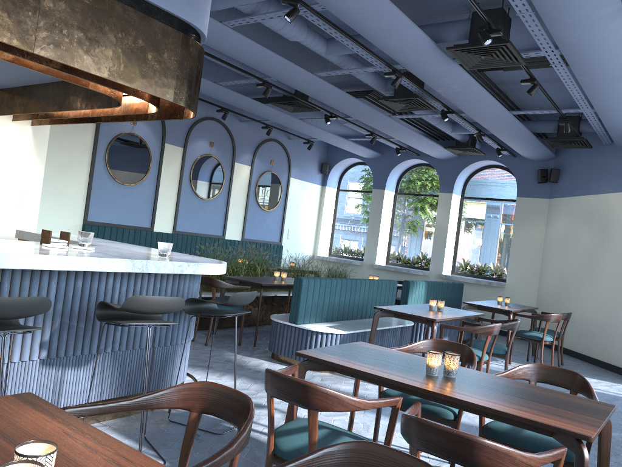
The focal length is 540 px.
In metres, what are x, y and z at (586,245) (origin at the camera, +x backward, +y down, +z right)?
(-8.86, 0.20, 4.53)

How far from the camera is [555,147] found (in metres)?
8.88

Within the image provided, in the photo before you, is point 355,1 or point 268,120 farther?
point 268,120

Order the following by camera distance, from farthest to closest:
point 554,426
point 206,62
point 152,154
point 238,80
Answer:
point 152,154 > point 206,62 > point 238,80 > point 554,426

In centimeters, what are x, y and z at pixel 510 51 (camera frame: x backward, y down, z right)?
(-514, -174, 190)

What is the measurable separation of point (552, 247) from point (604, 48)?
18.4ft

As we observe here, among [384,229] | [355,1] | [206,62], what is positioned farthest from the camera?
[384,229]

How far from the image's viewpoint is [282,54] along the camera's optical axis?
7619 mm

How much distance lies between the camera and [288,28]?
580cm

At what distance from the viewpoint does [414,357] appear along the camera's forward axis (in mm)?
3144

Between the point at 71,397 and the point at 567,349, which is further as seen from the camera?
the point at 567,349

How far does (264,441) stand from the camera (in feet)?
11.7

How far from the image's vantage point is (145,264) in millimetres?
3389

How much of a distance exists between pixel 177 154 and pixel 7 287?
22.3ft

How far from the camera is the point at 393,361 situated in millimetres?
2968

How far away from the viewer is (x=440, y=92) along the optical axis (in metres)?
6.85

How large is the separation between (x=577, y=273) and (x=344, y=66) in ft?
17.6

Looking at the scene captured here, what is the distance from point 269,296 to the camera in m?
8.06

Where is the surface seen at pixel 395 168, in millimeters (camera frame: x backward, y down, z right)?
(-12073, -1450, 1886)

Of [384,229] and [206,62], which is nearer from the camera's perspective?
[206,62]

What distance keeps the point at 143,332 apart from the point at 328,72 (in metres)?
4.36

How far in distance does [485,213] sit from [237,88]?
5.64 m

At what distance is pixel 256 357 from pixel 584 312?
575cm
